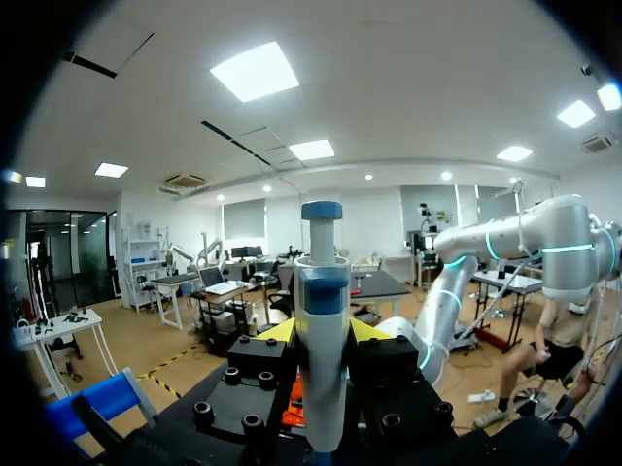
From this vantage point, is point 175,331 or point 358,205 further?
point 358,205

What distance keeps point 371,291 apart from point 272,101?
82.51 inches

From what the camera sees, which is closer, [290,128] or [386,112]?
[386,112]

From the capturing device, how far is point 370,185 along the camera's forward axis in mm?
5035

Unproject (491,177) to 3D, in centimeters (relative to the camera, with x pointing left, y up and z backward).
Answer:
(-413.0, 158.8, -354.0)

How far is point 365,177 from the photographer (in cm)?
429.3

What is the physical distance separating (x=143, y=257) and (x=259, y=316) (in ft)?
10.293

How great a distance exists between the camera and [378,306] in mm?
2680

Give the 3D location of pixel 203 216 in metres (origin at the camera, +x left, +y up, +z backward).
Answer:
(3.531, 0.774, -5.495)

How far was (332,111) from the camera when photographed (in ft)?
6.427

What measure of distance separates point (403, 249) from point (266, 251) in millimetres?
3697

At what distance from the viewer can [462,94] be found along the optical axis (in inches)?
51.24

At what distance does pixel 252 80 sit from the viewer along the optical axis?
1242 millimetres

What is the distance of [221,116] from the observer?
175.6cm

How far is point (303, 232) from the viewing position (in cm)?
547.3

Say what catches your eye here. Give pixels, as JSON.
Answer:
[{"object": "pipette", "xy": [322, 321]}]

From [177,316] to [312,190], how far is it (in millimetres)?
4338

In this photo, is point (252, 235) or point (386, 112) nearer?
point (386, 112)
